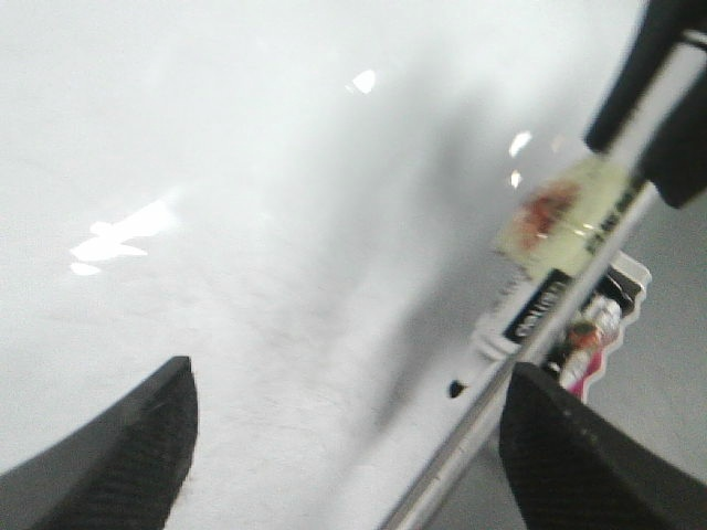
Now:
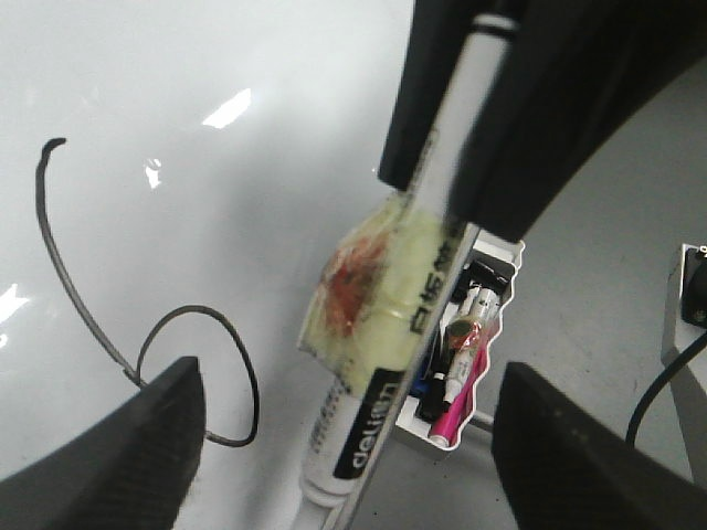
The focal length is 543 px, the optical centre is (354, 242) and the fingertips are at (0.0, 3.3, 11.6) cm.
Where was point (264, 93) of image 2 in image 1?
[482, 71]
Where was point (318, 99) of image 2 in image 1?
[528, 79]
